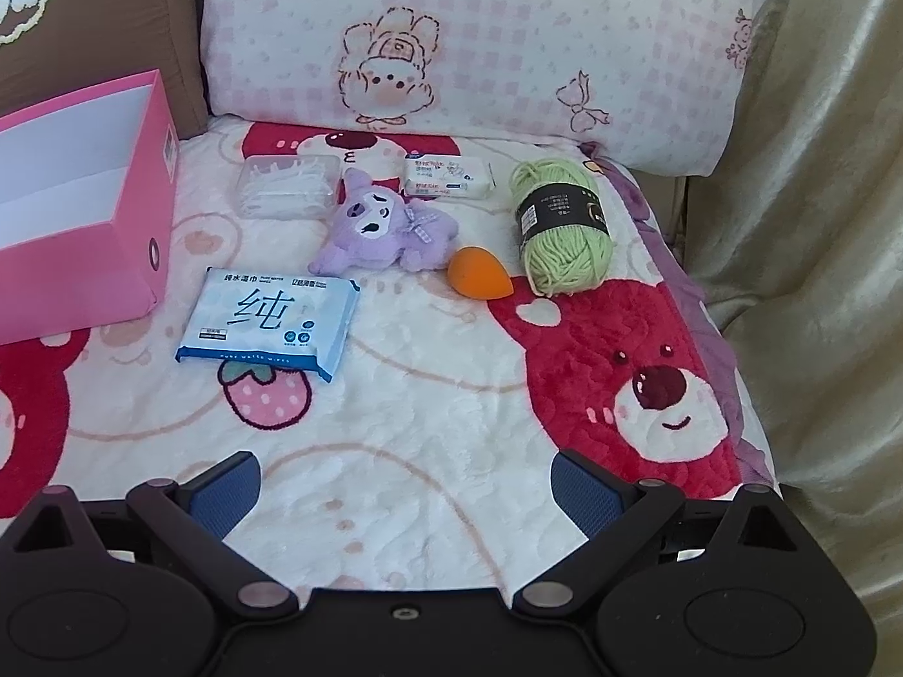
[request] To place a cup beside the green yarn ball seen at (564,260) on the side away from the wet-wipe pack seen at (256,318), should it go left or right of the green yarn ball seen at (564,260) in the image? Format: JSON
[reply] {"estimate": "right"}
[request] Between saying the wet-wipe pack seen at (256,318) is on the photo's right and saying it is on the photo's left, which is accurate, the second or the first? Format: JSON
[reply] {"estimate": "the second"}
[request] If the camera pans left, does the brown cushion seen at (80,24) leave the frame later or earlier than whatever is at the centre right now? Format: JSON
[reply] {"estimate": "later"}
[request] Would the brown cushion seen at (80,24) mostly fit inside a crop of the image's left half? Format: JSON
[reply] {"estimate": "yes"}
